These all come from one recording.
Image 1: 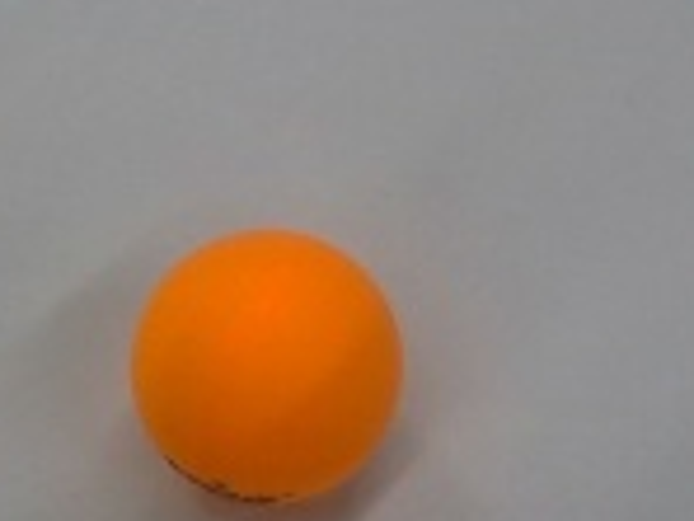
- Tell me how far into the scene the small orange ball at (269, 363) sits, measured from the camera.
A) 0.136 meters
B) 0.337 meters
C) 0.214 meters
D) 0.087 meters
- A)
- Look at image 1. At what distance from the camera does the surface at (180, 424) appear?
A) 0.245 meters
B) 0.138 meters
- B)
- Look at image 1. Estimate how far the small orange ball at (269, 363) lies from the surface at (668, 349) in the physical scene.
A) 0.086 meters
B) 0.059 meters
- A)
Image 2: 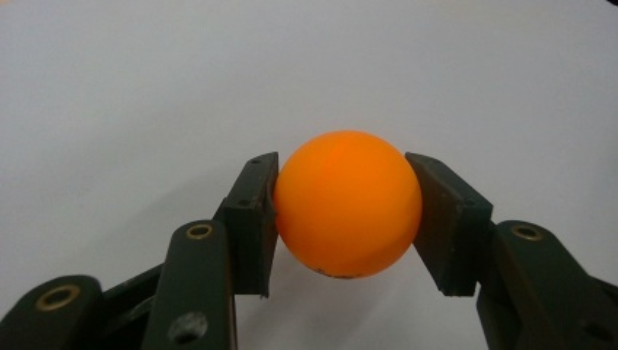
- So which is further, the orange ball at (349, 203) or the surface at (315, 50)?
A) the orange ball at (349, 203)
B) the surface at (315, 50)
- B)
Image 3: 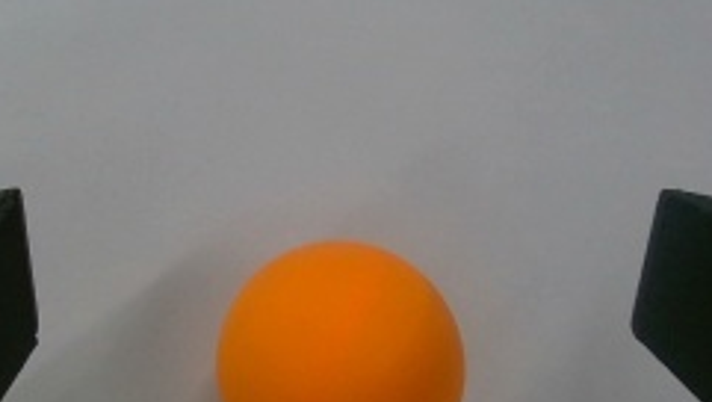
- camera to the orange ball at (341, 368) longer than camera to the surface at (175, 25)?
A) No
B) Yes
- A)
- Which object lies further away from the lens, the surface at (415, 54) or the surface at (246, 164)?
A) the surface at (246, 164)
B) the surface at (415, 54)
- B)
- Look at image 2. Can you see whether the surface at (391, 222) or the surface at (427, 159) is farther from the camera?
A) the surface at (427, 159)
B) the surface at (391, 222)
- A)
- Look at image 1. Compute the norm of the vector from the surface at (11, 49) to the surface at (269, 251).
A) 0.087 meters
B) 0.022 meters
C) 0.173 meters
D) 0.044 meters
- A)
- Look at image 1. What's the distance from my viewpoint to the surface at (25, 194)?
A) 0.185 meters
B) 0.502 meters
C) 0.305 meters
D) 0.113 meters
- A)
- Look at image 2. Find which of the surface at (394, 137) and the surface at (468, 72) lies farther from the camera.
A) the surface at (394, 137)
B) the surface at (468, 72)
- B)
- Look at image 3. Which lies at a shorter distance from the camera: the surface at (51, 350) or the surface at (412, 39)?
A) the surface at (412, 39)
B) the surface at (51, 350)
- B)
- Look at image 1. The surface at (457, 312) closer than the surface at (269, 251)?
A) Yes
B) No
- B)
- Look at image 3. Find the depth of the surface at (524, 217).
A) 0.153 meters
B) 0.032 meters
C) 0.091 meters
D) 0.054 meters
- A)
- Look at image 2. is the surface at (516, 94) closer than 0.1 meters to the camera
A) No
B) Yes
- A)
